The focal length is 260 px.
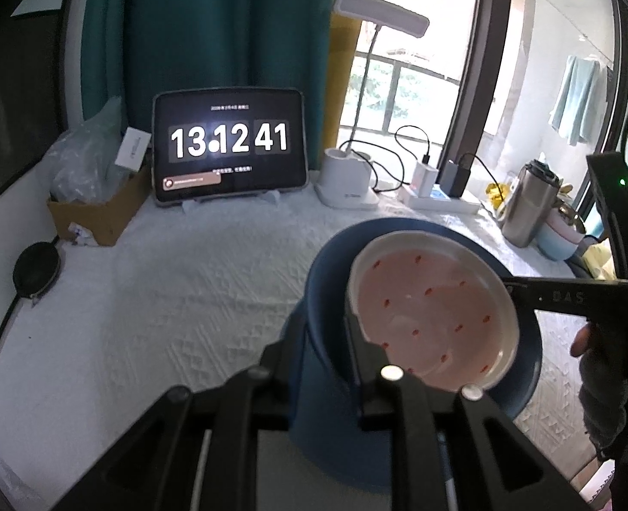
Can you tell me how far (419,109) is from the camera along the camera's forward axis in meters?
1.77

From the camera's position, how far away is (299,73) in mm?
360

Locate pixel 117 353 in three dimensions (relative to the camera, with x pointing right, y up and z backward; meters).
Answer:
(-0.179, -0.088, -0.176)

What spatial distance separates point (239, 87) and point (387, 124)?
6.072 ft

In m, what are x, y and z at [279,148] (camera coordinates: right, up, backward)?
(-0.056, 0.172, -0.398)

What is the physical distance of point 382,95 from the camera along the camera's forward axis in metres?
1.71

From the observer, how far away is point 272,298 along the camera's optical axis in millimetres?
260

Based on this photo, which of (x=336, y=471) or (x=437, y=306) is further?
(x=437, y=306)

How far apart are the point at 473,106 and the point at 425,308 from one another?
0.59m

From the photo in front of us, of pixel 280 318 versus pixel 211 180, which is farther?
pixel 211 180

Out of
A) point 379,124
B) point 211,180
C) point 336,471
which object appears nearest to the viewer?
point 336,471

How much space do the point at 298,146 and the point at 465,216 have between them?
35.3 cm

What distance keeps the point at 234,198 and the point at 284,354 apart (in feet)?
1.16

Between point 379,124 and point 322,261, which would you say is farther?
point 379,124

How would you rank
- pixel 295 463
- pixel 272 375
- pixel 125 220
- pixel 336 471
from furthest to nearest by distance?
pixel 125 220 > pixel 295 463 > pixel 336 471 > pixel 272 375

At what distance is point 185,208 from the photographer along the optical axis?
1.136 feet

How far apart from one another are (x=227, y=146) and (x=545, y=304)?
1.389 ft

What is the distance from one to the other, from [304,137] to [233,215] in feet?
0.58

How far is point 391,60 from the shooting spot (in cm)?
150.7

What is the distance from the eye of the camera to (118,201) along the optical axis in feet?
0.87

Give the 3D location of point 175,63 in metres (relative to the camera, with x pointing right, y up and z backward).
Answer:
(-0.233, 0.318, -0.306)

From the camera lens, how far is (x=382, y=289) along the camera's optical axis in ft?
0.55

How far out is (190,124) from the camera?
1.094ft
